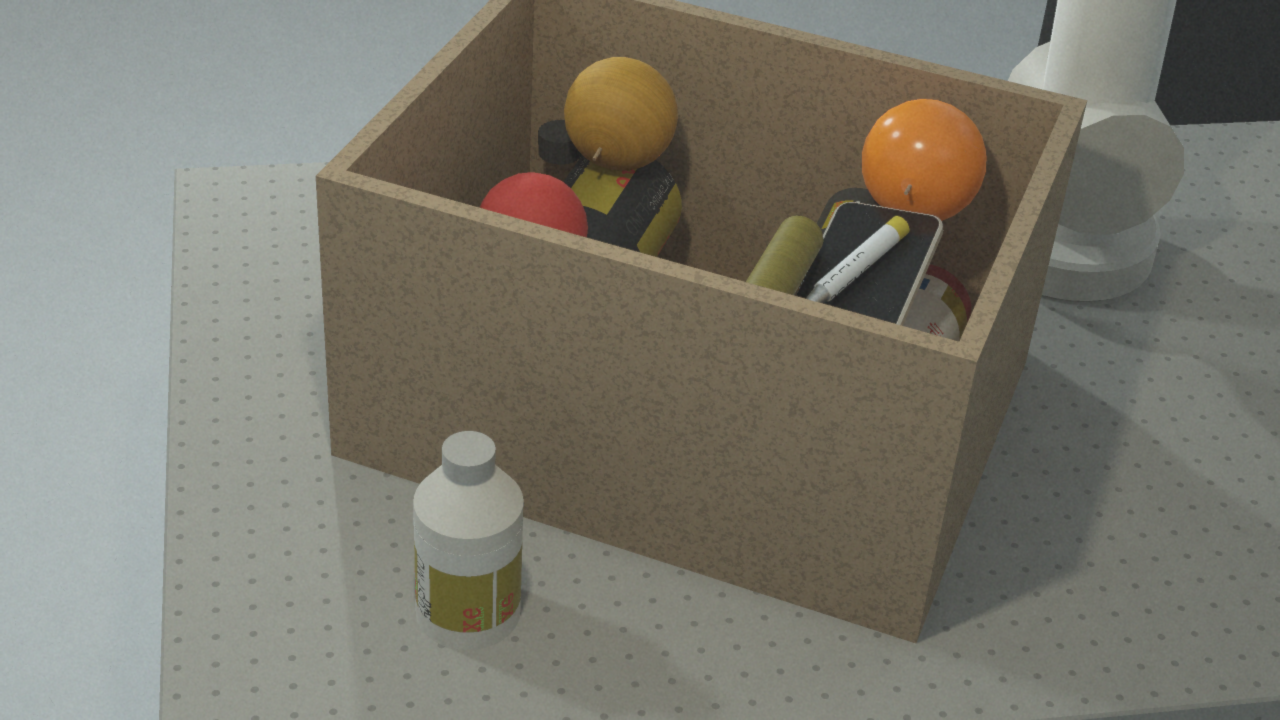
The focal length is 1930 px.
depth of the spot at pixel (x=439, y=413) 1.21 meters.
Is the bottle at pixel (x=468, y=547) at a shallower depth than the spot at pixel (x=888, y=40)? Yes.
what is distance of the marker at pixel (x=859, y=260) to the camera 1.20 meters.
